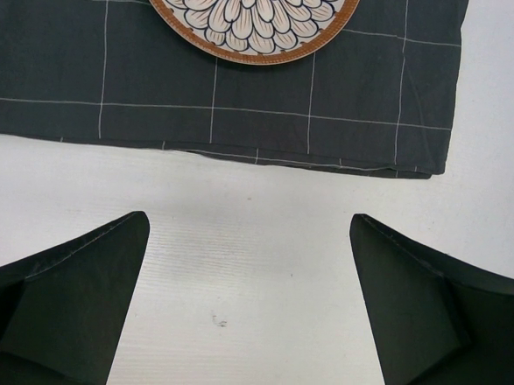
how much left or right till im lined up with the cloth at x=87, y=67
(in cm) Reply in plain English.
14.6cm left, roughly.
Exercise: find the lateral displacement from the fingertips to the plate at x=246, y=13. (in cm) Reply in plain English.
I'd say 1.0cm left.
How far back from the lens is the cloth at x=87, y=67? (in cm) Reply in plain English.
Roughly 29.2cm from the viewpoint.
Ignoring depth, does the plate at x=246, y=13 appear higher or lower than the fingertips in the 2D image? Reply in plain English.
The plate at x=246, y=13 is higher in the 2D image.
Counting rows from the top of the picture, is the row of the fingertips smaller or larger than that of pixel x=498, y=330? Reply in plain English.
The row number is smaller for the fingertips.
